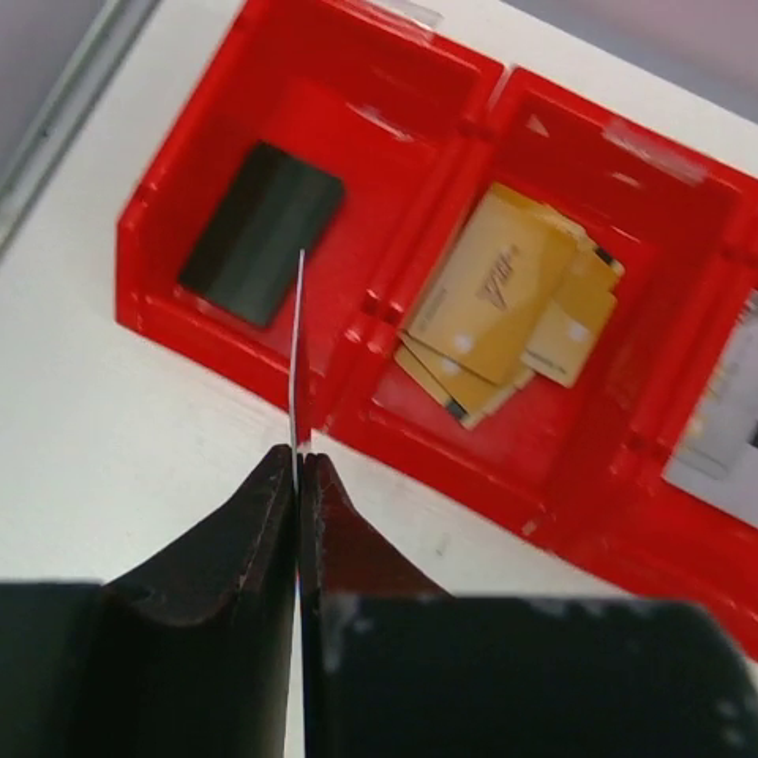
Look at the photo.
Q: From this camera angle, which side of the black card at (259,234) should you avoid searching to find the silvery-grey card at (741,414): right or left?
A: Left.
Q: If a tracker's offset is estimated x minus true x (rightward positive), and it put the estimate on the silvery-grey card at (741,414) when the truth was the black card at (259,234), is the offset positive or negative?
A: Positive.
